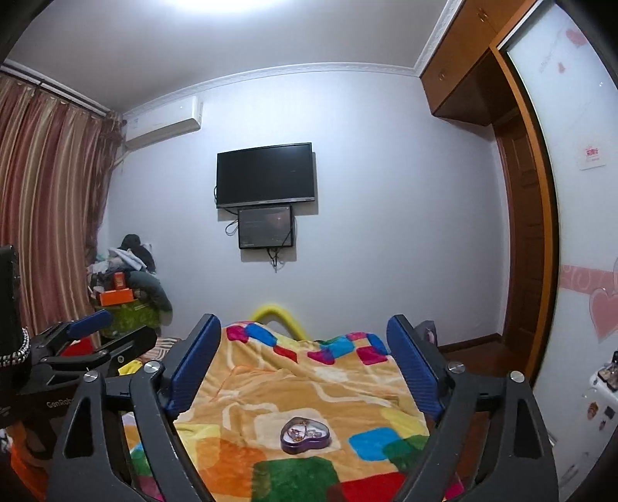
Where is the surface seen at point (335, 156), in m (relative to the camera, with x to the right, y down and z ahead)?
(0.252, -0.743, 1.668)

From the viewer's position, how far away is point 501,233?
157.9cm

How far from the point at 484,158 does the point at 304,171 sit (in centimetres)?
166.8

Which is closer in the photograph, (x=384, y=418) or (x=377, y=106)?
(x=384, y=418)

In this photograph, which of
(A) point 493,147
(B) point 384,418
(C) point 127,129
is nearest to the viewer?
(B) point 384,418

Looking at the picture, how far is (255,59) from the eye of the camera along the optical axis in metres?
1.502

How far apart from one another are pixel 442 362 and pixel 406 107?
2.160m

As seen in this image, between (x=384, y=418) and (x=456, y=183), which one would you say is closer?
(x=384, y=418)

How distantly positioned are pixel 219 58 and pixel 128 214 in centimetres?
165.0

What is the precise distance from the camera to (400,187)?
5.384 feet

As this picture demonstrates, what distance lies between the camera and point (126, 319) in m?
1.379

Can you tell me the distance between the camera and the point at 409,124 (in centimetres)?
160.4

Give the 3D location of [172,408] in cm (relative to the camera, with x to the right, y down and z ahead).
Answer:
(-5.3, 6.3, 7.3)

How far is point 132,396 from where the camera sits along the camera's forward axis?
6.6cm

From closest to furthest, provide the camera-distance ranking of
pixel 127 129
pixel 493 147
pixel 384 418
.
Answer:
pixel 384 418, pixel 493 147, pixel 127 129

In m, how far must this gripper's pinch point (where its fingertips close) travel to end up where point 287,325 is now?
1.660

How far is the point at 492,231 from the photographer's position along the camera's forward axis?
158.8 cm

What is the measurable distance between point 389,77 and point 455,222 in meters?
1.408

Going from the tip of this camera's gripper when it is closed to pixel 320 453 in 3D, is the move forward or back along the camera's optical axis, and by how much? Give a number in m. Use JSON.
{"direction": "forward", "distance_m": 0.217}

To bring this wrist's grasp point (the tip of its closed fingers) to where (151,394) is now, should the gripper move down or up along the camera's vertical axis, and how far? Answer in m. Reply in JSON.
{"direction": "down", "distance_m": 0.020}

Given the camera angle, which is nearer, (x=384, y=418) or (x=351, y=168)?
(x=384, y=418)

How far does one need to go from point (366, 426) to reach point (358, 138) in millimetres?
1798

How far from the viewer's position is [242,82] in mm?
1689

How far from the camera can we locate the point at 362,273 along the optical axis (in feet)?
5.566

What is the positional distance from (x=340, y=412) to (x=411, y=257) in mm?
1432

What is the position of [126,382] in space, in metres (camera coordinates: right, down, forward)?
(-0.080, 0.058, 0.076)

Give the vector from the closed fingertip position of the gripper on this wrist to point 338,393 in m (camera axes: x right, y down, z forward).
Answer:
(0.101, 0.337, 0.435)
